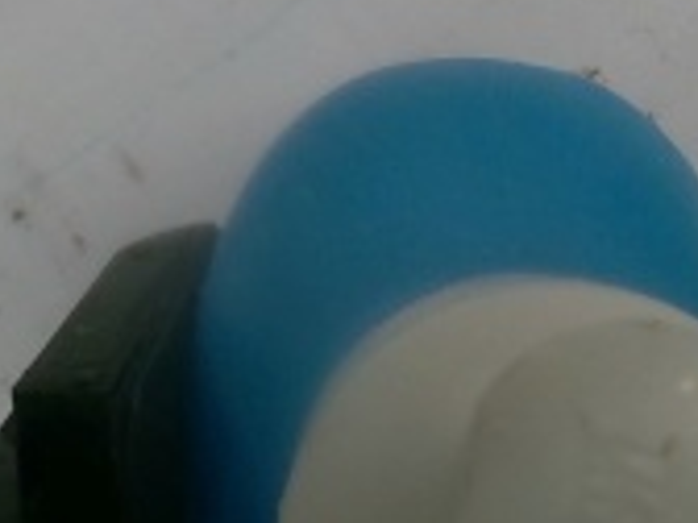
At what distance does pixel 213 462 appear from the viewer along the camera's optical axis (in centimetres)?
8.3

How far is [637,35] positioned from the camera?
23.9 cm

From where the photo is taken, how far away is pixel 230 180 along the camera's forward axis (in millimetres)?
238

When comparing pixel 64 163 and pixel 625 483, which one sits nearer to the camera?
pixel 625 483

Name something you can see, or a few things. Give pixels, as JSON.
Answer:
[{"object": "bottle", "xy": [484, 338]}]

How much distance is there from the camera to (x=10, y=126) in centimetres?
23.6

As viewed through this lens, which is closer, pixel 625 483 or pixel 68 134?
pixel 625 483

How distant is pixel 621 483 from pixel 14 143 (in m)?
0.21

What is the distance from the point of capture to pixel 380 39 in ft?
0.78

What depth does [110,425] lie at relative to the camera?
70 millimetres

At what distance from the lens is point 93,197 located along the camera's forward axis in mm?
237

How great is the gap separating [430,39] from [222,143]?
0.06 m

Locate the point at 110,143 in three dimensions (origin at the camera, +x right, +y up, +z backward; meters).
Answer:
(-0.062, 0.031, -0.236)

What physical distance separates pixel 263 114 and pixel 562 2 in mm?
85

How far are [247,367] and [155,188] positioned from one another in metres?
0.16

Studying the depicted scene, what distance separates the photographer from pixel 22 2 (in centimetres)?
23.4

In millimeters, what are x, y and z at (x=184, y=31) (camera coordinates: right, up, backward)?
(-43, 61, -235)
